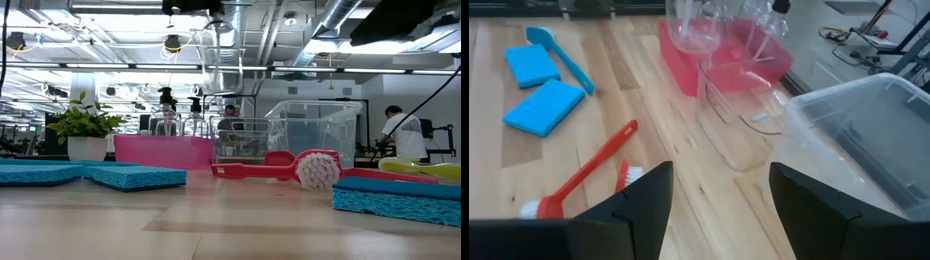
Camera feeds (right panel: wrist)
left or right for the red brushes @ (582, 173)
left
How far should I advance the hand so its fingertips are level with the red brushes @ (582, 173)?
roughly 17.0 cm
